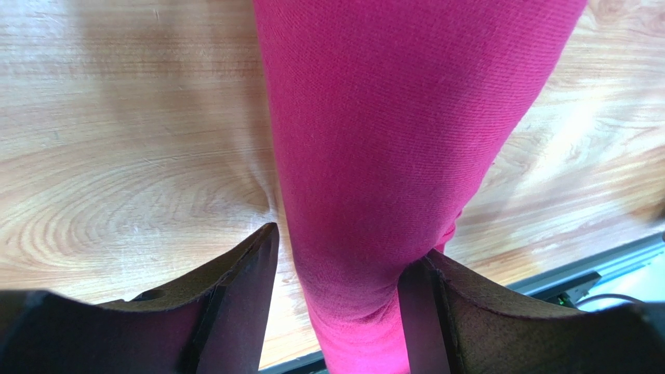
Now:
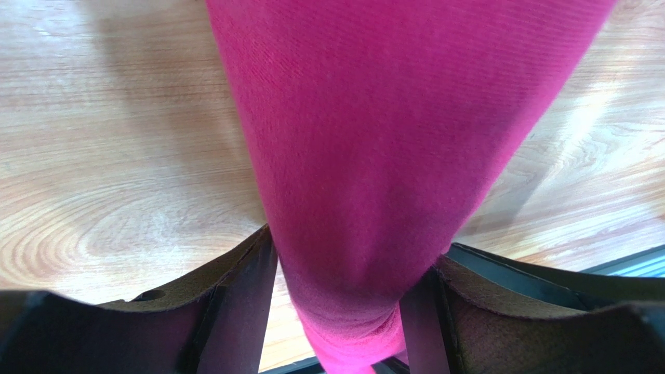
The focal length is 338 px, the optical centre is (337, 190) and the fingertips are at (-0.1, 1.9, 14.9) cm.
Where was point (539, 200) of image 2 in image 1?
[530, 192]
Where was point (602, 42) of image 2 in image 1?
[589, 41]
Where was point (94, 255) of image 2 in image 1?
[122, 233]
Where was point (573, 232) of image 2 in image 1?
[557, 226]
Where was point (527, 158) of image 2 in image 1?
[522, 149]
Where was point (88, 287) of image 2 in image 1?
[112, 268]
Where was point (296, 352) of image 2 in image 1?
[300, 347]
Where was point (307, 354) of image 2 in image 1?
[310, 348]
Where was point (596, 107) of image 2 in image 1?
[583, 102]
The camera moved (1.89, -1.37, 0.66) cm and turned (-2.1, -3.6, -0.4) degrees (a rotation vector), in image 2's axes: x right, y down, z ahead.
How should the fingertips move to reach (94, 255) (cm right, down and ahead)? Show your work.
Same point in image 1: (122, 233)
Lens distortion: small
Corrected for the turn = (122, 233) rotated by (2.1, 3.6, 0.4) degrees = (151, 218)
Disparity in x = 151 - 94 = 57 px
Pixels from centre = 151 - 337 = -186 px
Depth = (focal length × move right - pixels from centre × move ahead) / disparity = (338 × 1.89 - (-186) × 0.66) / 57 = (638.82 - (-122.76)) / 57 = 761.58 / 57 = 13.4 cm
Right of the camera ≈ -9.8 cm
Down from the camera ≈ 2.6 cm
From the fingertips = (right, down, depth) - fingertips = (-9.8, 2.6, 13.4) - (-0.1, 1.9, 14.9) = (-9.7, 0.7, -1.5) cm
Between the fingers? no
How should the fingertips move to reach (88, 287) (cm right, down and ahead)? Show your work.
Same point in image 1: (112, 268)
Lens distortion: small
Corrected for the turn = (112, 268) rotated by (2.1, 3.6, 0.4) degrees = (143, 251)
Disparity in x = 143 - 88 = 55 px
Pixels from centre = 143 - 337 = -194 px
Depth = (focal length × move right - pixels from centre × move ahead) / disparity = (338 × 1.89 - (-194) × 0.66) / 55 = (638.82 - (-128.04)) / 55 = 766.86 / 55 = 13.9 cm
Right of the camera ≈ -10.4 cm
Down from the camera ≈ 4.1 cm
From the fingertips = (right, down, depth) - fingertips = (-10.4, 4.1, 13.9) - (-0.1, 1.9, 14.9) = (-10.3, 2.2, -1.0) cm
Between the fingers? no
